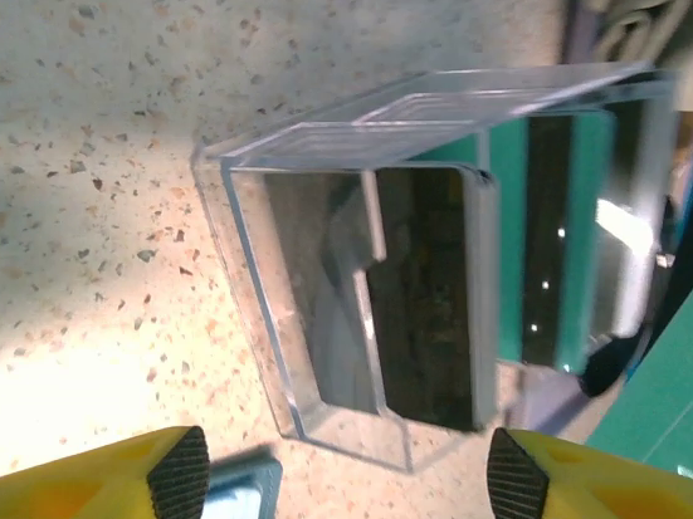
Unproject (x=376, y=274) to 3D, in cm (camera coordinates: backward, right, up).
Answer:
(-12.5, 0.8, -0.4)

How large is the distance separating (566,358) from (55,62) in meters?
0.163

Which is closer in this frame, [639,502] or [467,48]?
[639,502]

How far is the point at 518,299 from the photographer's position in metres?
0.156

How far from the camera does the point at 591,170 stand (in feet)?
0.430

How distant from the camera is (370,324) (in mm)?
133

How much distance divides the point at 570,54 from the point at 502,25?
0.052 m

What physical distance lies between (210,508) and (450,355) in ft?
0.289

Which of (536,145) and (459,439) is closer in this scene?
(536,145)

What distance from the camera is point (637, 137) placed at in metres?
0.143

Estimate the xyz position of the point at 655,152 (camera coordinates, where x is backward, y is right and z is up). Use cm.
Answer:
(-14.7, 9.3, 3.2)

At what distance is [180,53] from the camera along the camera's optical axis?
0.380 ft

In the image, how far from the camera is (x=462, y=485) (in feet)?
0.956

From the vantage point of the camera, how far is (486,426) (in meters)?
0.147

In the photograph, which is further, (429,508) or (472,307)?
(429,508)

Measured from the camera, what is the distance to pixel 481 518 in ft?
1.074

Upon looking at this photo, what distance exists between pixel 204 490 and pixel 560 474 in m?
0.063

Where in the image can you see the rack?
(341, 299)
